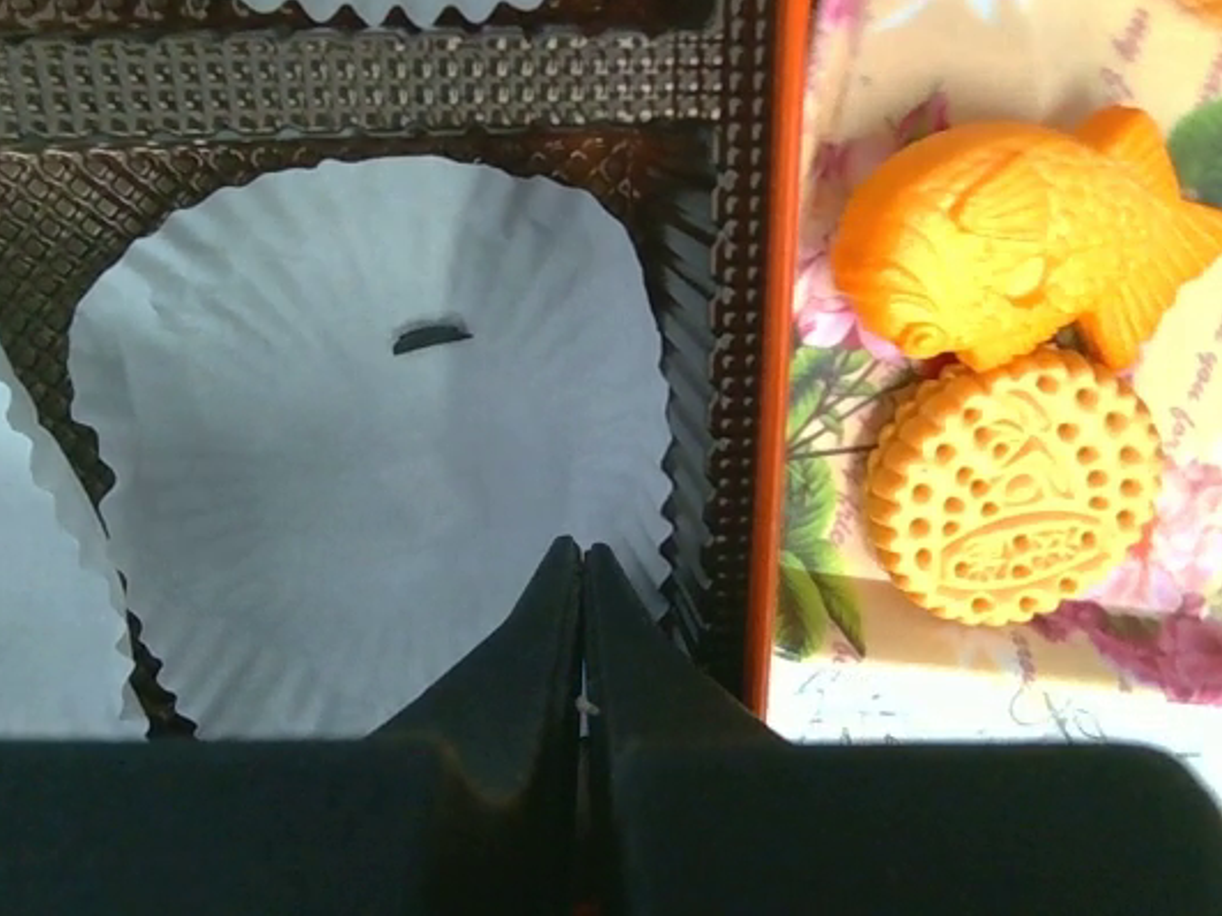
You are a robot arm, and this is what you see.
Query: Is the right half of the image free of the round tan cookie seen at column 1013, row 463?
A. yes B. no
Result: B
Query: Compared with the spot now at the image centre, does the round tan cookie slip out of the picture later or earlier when the camera turns left?
A. earlier B. later
Result: A
